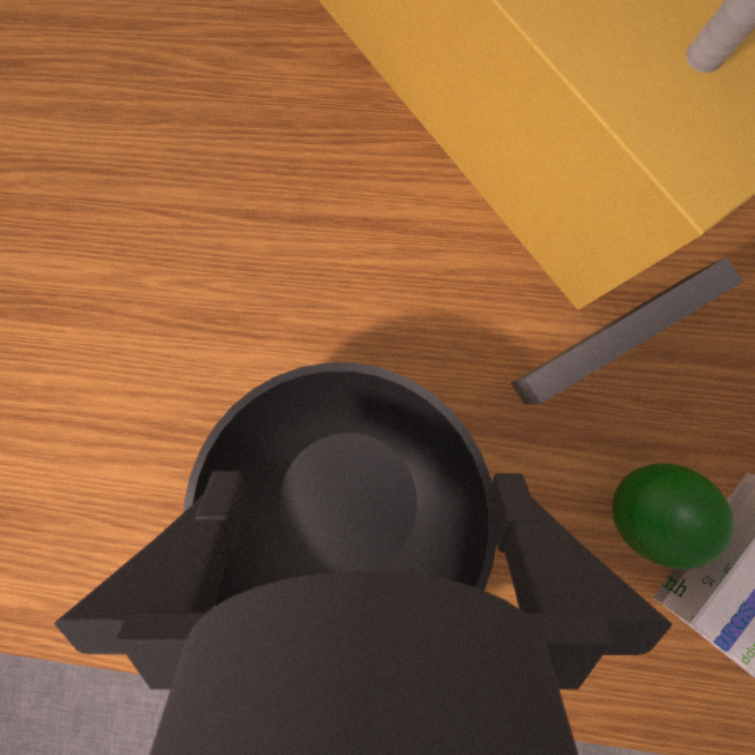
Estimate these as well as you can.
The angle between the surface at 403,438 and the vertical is 48°.
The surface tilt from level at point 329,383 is 64°.
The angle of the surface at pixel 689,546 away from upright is 65°.
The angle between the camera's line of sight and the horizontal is 84°.
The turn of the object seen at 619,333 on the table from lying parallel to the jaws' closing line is 31°.
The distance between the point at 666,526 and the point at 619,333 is 7 cm.
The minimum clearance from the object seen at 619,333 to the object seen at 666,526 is 4 cm.
